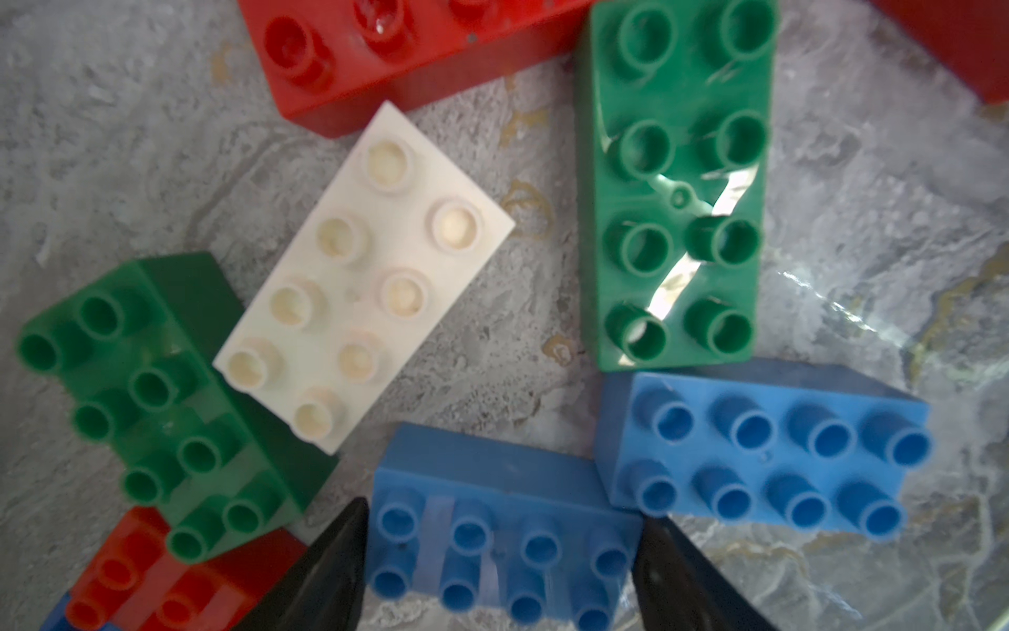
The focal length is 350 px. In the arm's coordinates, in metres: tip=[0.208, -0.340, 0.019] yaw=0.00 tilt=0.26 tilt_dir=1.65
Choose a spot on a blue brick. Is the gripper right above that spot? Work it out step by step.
Blue brick: pixel (480, 476)
Where the gripper would land: (501, 510)
Gap right in the image ≈ -0.004 m
Gap up in the image ≈ 0.016 m
Image right, in the arm's axes = (cos(yaw), sin(yaw)) = (cos(0.00), sin(0.00)) = (1.000, 0.000)
Image up, in the arm's axes = (-sin(yaw), cos(yaw)) = (0.000, 1.000)
Move = gap right × image right + gap up × image up = -0.004 × (1.000, 0.000) + 0.016 × (0.000, 1.000) = (-0.004, 0.016) m
Goal = tip + move = (0.208, -0.340) + (-0.004, 0.016) = (0.204, -0.324) m
Length of the move = √((-0.004)² + 0.016²) = 0.016 m
Lined up (within 0.02 m)? 0.016 < 0.02, so yes
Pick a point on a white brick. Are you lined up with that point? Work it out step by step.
White brick: pixel (359, 273)
Where the gripper would land: (501, 510)
Gap right in the image ≈ -0.027 m
Gap up in the image ≈ 0.061 m
Image right, in the arm's axes = (cos(yaw), sin(yaw)) = (cos(0.00), sin(0.00)) = (1.000, 0.000)
Image up, in the arm's axes = (-sin(yaw), cos(yaw)) = (0.000, 1.000)
Move = gap right × image right + gap up × image up = -0.027 × (1.000, 0.000) + 0.061 × (0.000, 1.000) = (-0.027, 0.061) m
Goal = tip + move = (0.208, -0.340) + (-0.027, 0.061) = (0.181, -0.279) m
Length of the move = √((-0.027)² + 0.061²) = 0.067 m
Lined up (within 0.02 m)? 0.067 ≥ 0.02, so no
